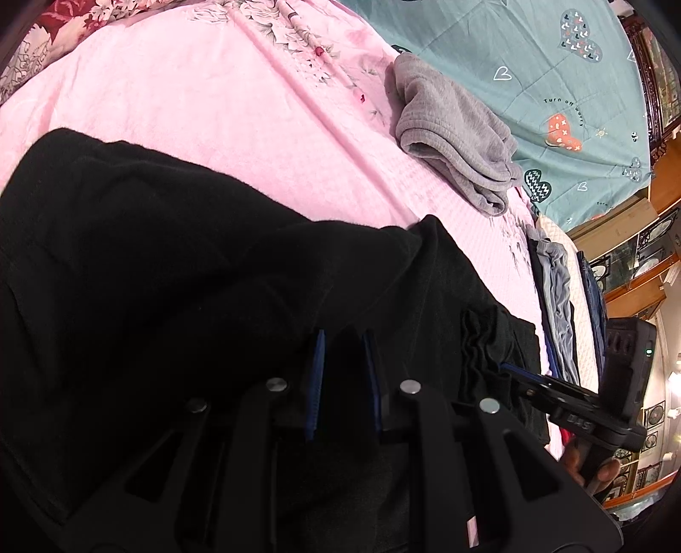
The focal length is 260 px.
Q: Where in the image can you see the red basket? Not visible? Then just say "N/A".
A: N/A
